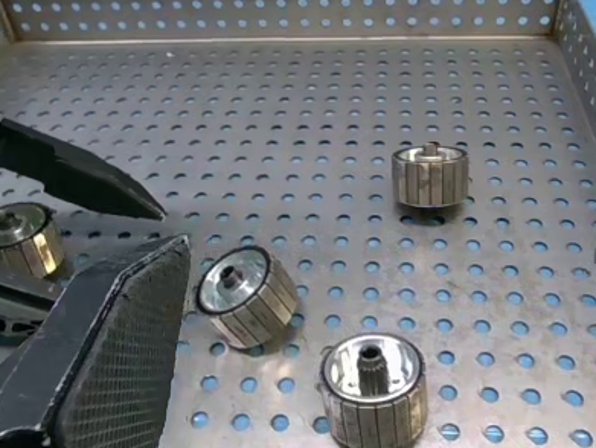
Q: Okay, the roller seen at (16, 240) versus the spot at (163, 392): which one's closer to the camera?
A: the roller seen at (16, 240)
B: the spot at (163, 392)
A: B
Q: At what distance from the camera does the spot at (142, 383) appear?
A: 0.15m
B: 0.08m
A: B
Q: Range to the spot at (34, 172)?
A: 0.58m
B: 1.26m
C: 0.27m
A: C
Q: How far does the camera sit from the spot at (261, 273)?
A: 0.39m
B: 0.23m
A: B
